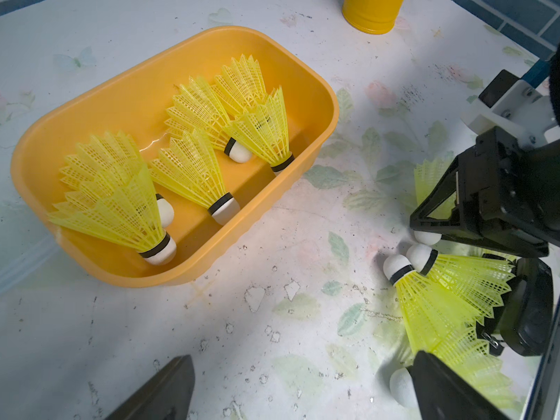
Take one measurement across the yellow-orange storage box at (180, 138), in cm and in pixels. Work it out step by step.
Actual span ≈ 24.0 cm
Edges: (64, 250), (279, 44)
Apparent span = √((279 - 64)² + (250 - 44)²) = 298 px
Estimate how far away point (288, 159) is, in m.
0.24
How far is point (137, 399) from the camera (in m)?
0.07
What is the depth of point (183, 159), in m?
0.20
